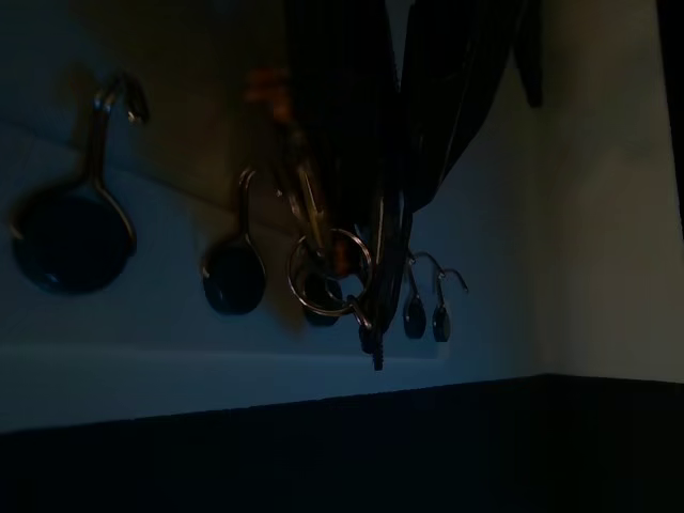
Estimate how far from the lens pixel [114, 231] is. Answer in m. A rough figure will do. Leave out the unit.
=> 0.09
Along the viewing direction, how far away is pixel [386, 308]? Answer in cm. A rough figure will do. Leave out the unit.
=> 10
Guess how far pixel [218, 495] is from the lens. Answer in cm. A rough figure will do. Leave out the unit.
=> 11
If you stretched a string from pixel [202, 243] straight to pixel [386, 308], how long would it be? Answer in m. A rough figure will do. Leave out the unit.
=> 0.05
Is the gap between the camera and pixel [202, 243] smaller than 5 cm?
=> Nope.
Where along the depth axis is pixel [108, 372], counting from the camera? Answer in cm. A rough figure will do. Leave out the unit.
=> 9
